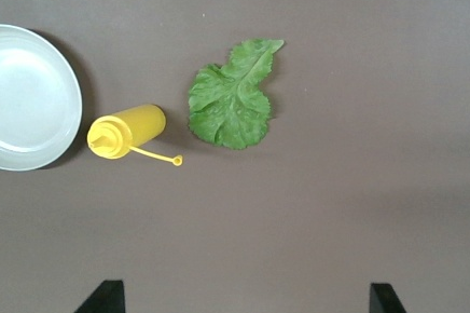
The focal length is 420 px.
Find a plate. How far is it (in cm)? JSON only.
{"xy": [7, 87], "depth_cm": 57.3}
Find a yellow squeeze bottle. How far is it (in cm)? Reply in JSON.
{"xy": [119, 133], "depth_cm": 44.1}
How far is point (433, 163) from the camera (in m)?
0.594
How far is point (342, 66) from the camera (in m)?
0.569
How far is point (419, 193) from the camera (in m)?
0.603
